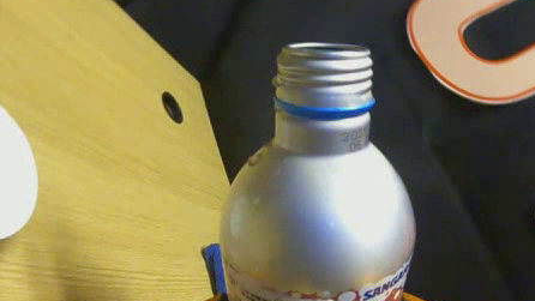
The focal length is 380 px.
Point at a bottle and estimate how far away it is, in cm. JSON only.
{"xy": [320, 209], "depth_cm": 9.0}
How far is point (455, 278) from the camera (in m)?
0.402
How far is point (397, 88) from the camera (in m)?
0.522
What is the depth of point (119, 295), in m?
0.254
